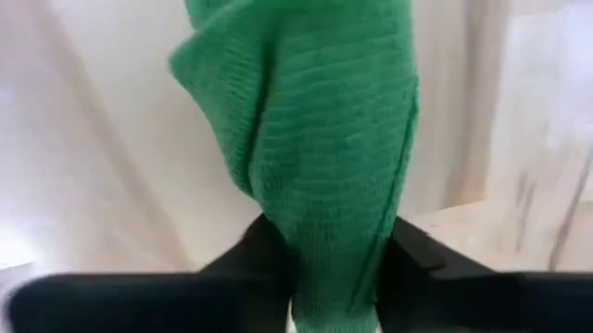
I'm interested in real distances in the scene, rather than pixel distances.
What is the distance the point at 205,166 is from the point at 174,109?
0.02 metres

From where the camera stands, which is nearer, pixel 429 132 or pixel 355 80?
pixel 355 80

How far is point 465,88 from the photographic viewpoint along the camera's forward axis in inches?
3.80

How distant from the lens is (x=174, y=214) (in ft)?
0.37

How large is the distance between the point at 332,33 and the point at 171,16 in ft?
0.15

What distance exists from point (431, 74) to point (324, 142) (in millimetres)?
49

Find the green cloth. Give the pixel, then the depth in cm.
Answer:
(334, 268), 8.1 cm

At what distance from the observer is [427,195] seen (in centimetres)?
11.7

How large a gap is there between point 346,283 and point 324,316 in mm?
14

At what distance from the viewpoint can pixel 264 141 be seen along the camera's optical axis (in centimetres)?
7.2

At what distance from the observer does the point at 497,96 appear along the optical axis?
0.10 m

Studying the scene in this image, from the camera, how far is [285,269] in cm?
8.1

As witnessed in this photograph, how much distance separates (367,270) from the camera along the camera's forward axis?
0.08m

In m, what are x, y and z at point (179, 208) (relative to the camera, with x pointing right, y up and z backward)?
(-0.043, -0.016, -0.110)

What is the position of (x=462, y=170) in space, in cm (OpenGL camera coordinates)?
(6.3, -0.2, -11.3)

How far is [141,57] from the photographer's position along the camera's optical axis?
0.08 m

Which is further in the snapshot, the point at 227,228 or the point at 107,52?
the point at 227,228

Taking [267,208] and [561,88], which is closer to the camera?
[267,208]
